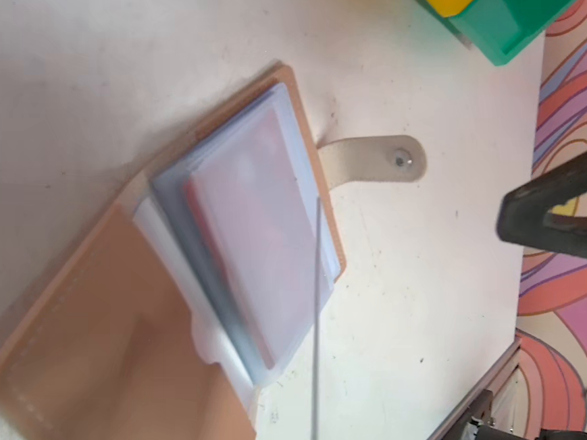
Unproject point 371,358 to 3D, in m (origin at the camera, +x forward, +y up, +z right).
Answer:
(0.286, -0.085, 0.051)

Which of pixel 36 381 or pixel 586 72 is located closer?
pixel 36 381

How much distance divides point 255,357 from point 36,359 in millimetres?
87

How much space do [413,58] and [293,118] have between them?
0.472 ft

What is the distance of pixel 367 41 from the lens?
9.89 inches

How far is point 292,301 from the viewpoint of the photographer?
19.5 cm

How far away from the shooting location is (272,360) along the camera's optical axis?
0.613 feet

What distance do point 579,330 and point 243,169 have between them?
0.69 m

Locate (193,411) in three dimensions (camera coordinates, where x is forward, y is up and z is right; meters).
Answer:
(0.151, -0.062, -0.034)

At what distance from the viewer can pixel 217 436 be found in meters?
0.16

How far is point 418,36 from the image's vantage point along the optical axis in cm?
30.2

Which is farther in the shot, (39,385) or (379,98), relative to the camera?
(379,98)

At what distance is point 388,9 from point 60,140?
20.5 centimetres

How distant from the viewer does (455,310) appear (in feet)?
1.37

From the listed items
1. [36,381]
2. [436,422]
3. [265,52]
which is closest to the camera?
[36,381]

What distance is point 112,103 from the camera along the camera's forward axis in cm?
13.6

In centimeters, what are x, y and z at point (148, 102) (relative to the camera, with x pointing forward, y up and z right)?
(14.6, 3.3, -4.5)

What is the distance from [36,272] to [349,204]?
0.532 feet

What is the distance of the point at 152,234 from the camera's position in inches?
5.56

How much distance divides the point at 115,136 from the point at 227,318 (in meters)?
0.07

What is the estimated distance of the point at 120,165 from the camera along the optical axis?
13.9 centimetres

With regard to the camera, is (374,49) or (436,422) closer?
(374,49)

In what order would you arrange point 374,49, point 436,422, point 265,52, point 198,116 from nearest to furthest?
point 198,116 < point 265,52 < point 374,49 < point 436,422
